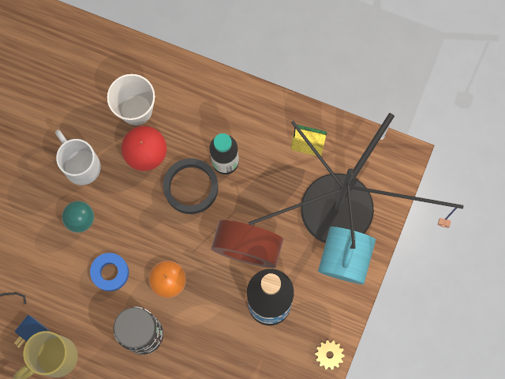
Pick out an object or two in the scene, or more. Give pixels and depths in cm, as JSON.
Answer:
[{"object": "mug", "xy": [48, 356], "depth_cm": 188.4}, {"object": "gear", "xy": [334, 350], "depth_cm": 187.1}]

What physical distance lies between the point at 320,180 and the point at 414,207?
0.971 metres

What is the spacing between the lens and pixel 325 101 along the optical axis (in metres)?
2.918

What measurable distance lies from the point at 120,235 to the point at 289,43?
3.874 ft

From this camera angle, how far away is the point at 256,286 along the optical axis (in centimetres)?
169.1

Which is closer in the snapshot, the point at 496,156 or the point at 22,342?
the point at 22,342

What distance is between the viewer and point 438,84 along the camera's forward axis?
2925mm

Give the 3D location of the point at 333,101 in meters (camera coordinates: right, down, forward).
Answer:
(0.220, -0.239, 2.917)

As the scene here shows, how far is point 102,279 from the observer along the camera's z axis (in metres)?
1.897

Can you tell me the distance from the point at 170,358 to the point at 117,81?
1.636ft

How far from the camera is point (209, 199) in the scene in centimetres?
192.0

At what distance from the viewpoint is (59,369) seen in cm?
177.8

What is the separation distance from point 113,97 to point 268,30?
1.111m

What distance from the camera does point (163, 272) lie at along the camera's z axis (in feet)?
6.095

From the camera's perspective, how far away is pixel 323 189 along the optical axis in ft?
6.340

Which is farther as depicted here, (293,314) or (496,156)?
(496,156)

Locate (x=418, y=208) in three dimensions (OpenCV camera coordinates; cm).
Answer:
(44.2, 5.1, 285.3)
